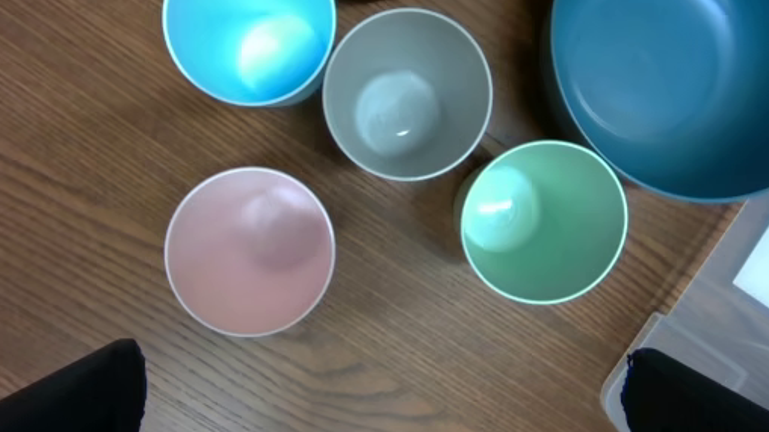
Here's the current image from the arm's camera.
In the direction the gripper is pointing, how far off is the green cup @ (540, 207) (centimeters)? I'd say 20.0 centimeters.
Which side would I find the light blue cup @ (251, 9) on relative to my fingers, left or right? Left, no doubt.
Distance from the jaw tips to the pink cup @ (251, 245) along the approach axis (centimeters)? The pink cup @ (251, 245): 18.0 centimeters.
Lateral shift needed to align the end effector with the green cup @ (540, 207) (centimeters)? Roughly 9.4 centimeters to the right.
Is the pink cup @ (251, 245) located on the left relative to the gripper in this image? Yes
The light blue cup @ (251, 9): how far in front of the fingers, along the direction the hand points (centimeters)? About 22.7 centimeters.
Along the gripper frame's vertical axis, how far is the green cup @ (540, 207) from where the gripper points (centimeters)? Move 7.1 centimeters down.
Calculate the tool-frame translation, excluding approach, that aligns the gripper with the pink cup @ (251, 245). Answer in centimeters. It's 8.3 centimeters to the left and 8.6 centimeters down.
